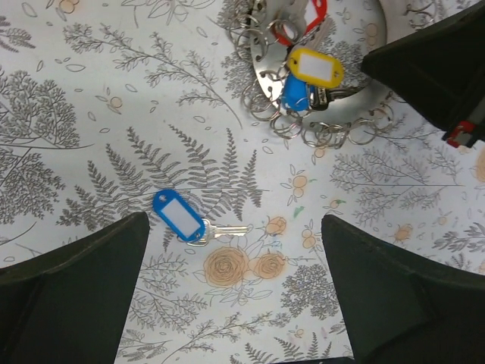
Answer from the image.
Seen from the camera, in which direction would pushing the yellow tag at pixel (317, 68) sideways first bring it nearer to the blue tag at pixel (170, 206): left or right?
left
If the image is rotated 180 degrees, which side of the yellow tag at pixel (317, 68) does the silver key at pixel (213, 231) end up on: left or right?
right
